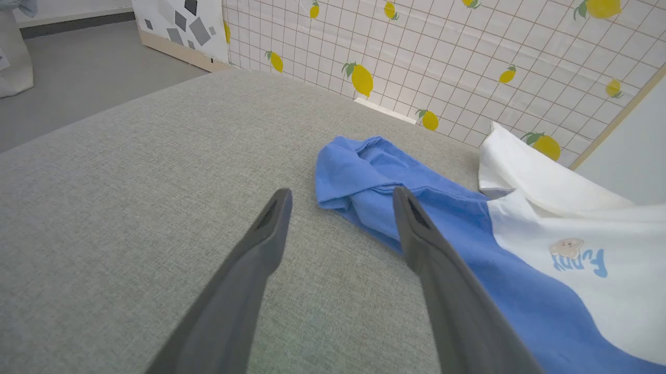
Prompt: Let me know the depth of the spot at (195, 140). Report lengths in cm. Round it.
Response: 25 centimeters

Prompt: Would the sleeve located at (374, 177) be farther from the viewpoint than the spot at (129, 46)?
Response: No

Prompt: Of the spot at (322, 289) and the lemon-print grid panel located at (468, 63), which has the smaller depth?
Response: The spot at (322, 289)

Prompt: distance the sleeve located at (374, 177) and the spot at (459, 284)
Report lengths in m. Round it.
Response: 0.13 meters

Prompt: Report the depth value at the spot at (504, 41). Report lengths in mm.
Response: 631 millimeters

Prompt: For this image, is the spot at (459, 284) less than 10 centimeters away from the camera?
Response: Yes

